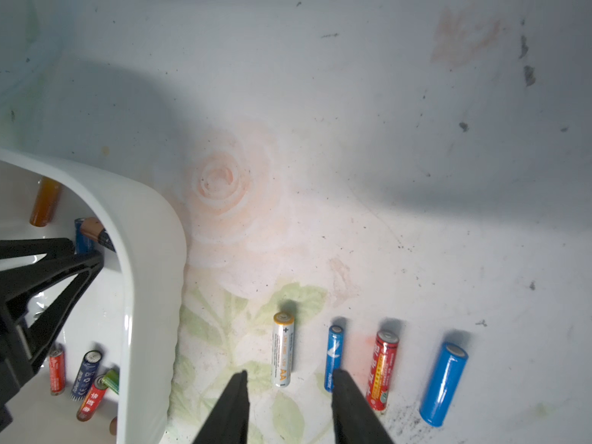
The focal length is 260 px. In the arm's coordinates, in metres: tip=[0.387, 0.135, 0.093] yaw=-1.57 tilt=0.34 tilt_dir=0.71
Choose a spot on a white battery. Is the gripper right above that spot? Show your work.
White battery: pixel (284, 320)
Where the gripper would land: (311, 288)
Error right in the image ≈ -0.017 m
Error up in the image ≈ -0.020 m
Image right, in the arm's axes = (cos(yaw), sin(yaw)) = (cos(-1.57), sin(-1.57)) = (0.001, -1.000)
Image up, in the arm's axes = (-sin(yaw), cos(yaw)) = (1.000, 0.001)
Move = error right · image right + error up · image up = -0.017 · (0.001, -1.000) + (-0.020) · (1.000, 0.001) = (-0.020, 0.017) m
Goal = tip + move = (0.387, 0.135) + (-0.020, 0.017) = (0.367, 0.152) m
Length of the move = √((-0.020)² + 0.017²) = 0.026 m
Lined up (within 0.02 m)? 0.026 ≥ 0.02, so no
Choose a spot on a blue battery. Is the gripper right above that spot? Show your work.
Blue battery: pixel (453, 356)
Where the gripper would land: (311, 288)
Error right in the image ≈ 0.086 m
Error up in the image ≈ -0.027 m
Image right, in the arm's axes = (cos(yaw), sin(yaw)) = (cos(-1.57), sin(-1.57)) = (0.001, -1.000)
Image up, in the arm's axes = (-sin(yaw), cos(yaw)) = (1.000, 0.001)
Move = error right · image right + error up · image up = 0.086 · (0.001, -1.000) + (-0.027) · (1.000, 0.001) = (-0.027, -0.086) m
Goal = tip + move = (0.387, 0.135) + (-0.027, -0.086) = (0.360, 0.049) m
Length of the move = √((-0.027)² + (-0.086)²) = 0.090 m
Lined up (within 0.02 m)? 0.090 ≥ 0.02, so no
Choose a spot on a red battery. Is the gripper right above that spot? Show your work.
Red battery: pixel (387, 340)
Where the gripper would land: (311, 288)
Error right in the image ≈ 0.049 m
Error up in the image ≈ -0.024 m
Image right, in the arm's axes = (cos(yaw), sin(yaw)) = (cos(-1.57), sin(-1.57)) = (0.001, -1.000)
Image up, in the arm's axes = (-sin(yaw), cos(yaw)) = (1.000, 0.001)
Move = error right · image right + error up · image up = 0.049 · (0.001, -1.000) + (-0.024) · (1.000, 0.001) = (-0.024, -0.049) m
Goal = tip + move = (0.387, 0.135) + (-0.024, -0.049) = (0.363, 0.086) m
Length of the move = √((-0.024)² + (-0.049)²) = 0.055 m
Lined up (within 0.02 m)? 0.055 ≥ 0.02, so no
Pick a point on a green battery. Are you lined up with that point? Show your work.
Green battery: pixel (111, 375)
Where the gripper would land: (311, 288)
Error right in the image ≈ -0.171 m
Error up in the image ≈ -0.090 m
Image right, in the arm's axes = (cos(yaw), sin(yaw)) = (cos(-1.57), sin(-1.57)) = (0.001, -1.000)
Image up, in the arm's axes = (-sin(yaw), cos(yaw)) = (1.000, 0.001)
Move = error right · image right + error up · image up = -0.171 · (0.001, -1.000) + (-0.090) · (1.000, 0.001) = (-0.090, 0.171) m
Goal = tip + move = (0.387, 0.135) + (-0.090, 0.171) = (0.297, 0.306) m
Length of the move = √((-0.090)² + 0.171²) = 0.193 m
Lined up (within 0.02 m)? 0.193 ≥ 0.02, so no
